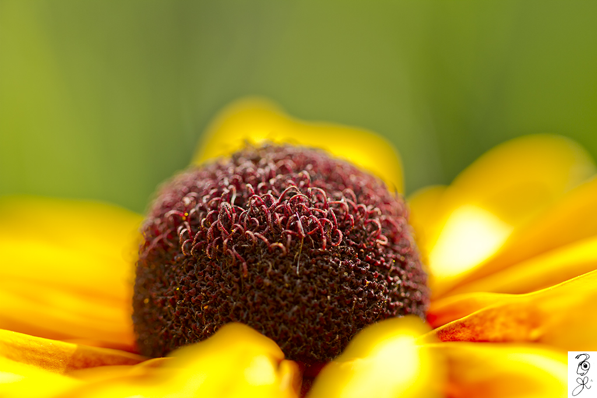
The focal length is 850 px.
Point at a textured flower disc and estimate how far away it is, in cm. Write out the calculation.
Pixel: (274, 253)
Endpoints: (138, 263), (415, 246)
Size in the image = √((415 − 138)² + (263 − 246)²) = 278 px
Actual size ≈ 1.6 cm
Depth = focal length × actual size ÷ size in the image = 850 × 1.6 ÷ 278 = 4.9 cm
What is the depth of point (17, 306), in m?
0.05
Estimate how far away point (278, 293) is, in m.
0.05
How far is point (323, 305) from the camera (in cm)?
4.9
